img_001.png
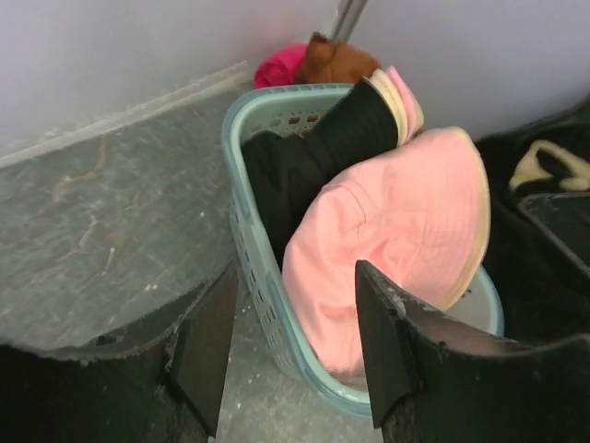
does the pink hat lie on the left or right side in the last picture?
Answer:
Right
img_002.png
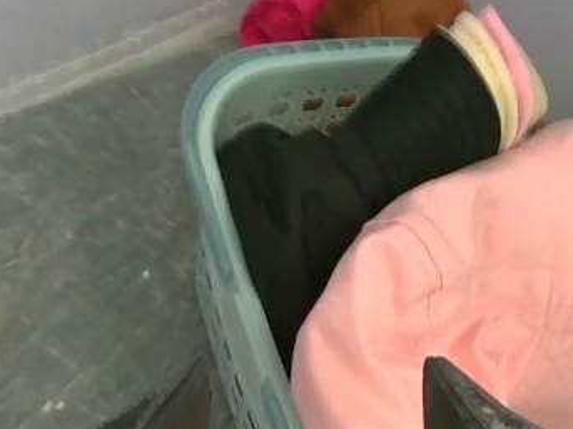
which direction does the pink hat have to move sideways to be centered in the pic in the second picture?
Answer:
Left
